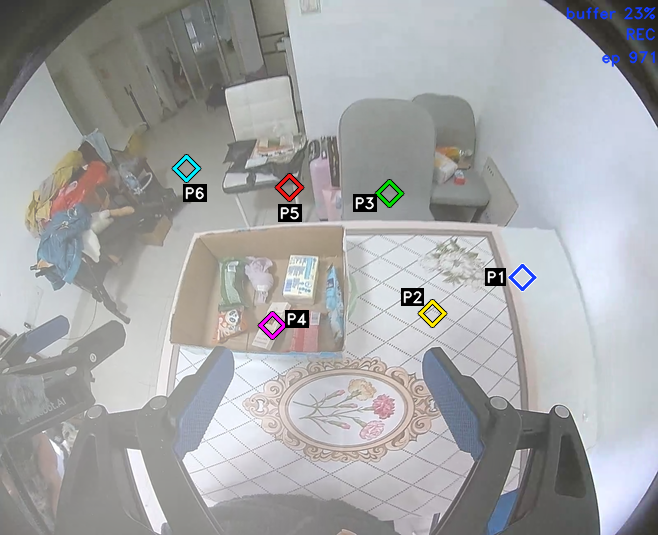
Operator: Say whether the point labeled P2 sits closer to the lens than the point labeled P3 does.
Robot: yes
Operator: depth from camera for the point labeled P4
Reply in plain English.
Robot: 0.486 metres or so.
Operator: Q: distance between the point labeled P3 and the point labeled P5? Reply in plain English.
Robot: Estimated: 0.946 metres.
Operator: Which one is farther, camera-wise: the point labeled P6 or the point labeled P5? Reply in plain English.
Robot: The point labeled P6 is further.
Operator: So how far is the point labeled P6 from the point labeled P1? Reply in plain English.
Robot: 2.724 metres
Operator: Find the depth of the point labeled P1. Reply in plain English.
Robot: That's 0.518 metres.
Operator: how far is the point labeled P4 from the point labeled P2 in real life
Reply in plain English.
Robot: roughly 0.334 metres
